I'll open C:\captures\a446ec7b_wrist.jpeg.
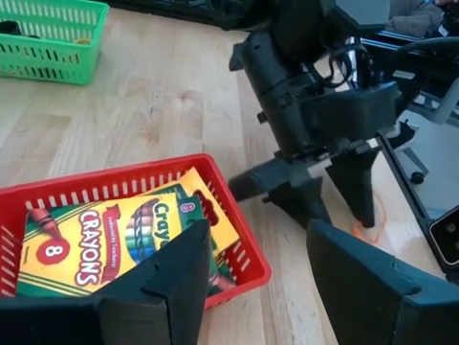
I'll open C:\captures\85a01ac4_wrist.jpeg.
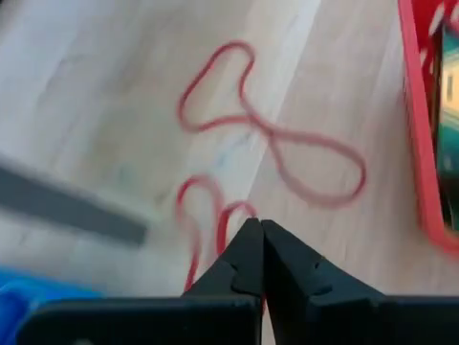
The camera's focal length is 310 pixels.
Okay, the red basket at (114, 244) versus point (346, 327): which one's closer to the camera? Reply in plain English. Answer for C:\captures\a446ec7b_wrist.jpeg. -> Point (346, 327) sits closer.
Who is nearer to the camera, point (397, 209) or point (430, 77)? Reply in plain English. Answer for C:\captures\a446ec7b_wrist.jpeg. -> Point (397, 209) is nearer.
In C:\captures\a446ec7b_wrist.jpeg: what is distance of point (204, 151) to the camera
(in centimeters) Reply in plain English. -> Estimated at 33.5 cm.
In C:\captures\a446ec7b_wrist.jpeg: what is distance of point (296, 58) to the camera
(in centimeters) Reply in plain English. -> Around 24.8 cm.
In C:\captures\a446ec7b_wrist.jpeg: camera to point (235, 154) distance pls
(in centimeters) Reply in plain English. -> The depth is 34.0 cm.
